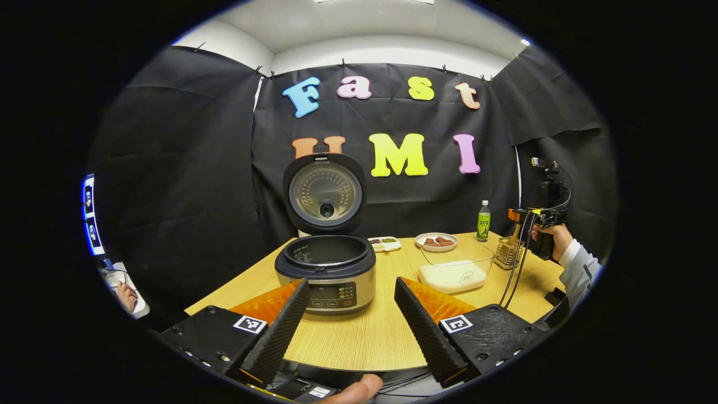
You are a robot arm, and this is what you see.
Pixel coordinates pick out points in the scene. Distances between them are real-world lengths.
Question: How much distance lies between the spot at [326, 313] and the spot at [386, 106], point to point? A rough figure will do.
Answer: about 1202 millimetres

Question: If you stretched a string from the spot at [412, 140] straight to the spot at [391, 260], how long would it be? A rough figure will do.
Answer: about 808 millimetres

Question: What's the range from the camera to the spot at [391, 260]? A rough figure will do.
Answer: about 644 millimetres

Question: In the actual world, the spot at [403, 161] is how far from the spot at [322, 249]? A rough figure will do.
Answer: about 790 millimetres

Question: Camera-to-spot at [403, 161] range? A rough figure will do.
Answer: about 1030 millimetres

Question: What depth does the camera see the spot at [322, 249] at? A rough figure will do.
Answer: about 485 millimetres

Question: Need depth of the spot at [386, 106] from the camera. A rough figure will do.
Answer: about 980 millimetres

